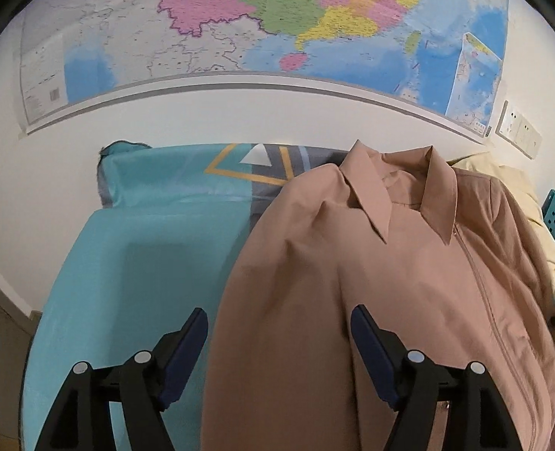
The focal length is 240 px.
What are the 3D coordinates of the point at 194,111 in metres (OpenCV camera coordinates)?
(-0.121, -0.171, 0.306)

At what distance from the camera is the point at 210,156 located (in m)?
0.35

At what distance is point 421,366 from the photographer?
0.193 feet

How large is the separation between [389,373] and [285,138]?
34.4cm

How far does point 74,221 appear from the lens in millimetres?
392

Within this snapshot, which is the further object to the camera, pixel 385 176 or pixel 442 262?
pixel 385 176

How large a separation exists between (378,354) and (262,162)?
33.7 centimetres

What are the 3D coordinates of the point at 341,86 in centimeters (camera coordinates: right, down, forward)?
(9.4, -20.8, 29.8)

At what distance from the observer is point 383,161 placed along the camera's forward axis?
0.38 m

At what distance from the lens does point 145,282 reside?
24.4 centimetres

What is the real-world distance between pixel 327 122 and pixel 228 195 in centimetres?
19.7

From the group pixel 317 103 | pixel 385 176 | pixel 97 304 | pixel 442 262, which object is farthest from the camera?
pixel 385 176

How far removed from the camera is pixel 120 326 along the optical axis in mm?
197

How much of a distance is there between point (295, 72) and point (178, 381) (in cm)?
35.3

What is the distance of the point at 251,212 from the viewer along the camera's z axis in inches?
14.19

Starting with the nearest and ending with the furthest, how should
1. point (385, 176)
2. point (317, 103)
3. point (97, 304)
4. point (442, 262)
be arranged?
point (97, 304) → point (442, 262) → point (317, 103) → point (385, 176)

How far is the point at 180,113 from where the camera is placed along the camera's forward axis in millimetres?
304

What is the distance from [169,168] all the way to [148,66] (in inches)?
6.81

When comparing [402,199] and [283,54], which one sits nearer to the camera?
[283,54]

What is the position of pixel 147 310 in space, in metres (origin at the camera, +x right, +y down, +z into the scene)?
(-0.144, 0.090, 0.218)

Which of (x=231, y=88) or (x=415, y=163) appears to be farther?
(x=415, y=163)

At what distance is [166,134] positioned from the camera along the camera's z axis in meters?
0.32

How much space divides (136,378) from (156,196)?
359mm
